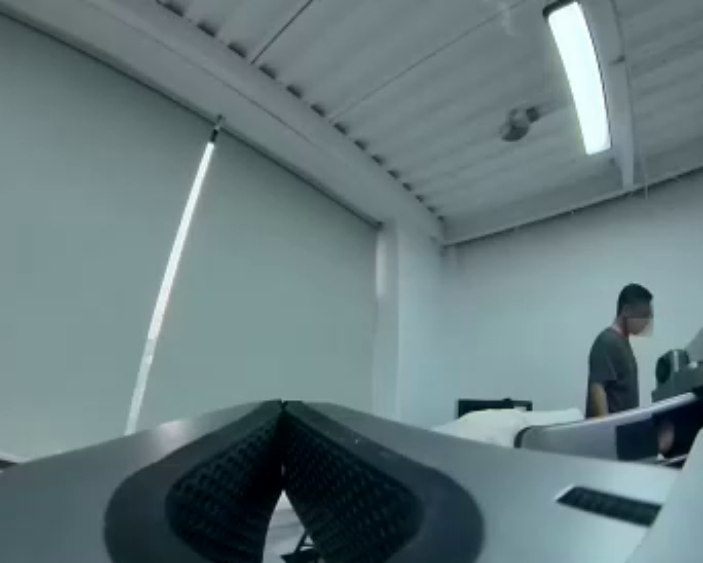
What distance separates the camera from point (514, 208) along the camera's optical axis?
3322 mm

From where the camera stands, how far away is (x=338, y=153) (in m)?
2.371

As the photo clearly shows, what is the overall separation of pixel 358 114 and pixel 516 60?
122.5 cm

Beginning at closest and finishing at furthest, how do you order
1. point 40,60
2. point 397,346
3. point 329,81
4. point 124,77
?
1. point 40,60
2. point 124,77
3. point 329,81
4. point 397,346

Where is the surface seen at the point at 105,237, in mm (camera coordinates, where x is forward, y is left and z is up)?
(1203, 1190, 202)

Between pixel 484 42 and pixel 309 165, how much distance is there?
5.087 feet

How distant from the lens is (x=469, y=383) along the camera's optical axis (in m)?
3.251

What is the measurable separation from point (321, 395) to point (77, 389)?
5.065ft

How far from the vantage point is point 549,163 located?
2696 mm

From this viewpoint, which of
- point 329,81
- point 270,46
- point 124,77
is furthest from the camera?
point 329,81

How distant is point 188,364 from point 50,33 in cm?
218.0

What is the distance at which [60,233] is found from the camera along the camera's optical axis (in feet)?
3.366

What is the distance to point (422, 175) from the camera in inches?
117.08

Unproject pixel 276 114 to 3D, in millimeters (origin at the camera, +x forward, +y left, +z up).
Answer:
(1936, 489, 1177)

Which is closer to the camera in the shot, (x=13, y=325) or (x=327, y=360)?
(x=13, y=325)

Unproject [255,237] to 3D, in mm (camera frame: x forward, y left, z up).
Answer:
(1948, 622, 289)

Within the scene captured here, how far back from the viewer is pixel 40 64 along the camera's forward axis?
0.915 m

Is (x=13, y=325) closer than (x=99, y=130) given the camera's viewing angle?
Yes

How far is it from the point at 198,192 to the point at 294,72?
3.719 feet

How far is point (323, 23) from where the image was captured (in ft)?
5.169

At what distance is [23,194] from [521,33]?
9.764ft

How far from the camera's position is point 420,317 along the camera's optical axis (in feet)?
9.979

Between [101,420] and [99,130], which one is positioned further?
[99,130]
